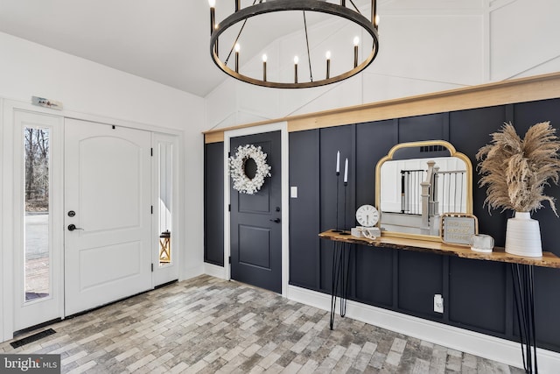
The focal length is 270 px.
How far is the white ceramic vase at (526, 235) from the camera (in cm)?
195.8
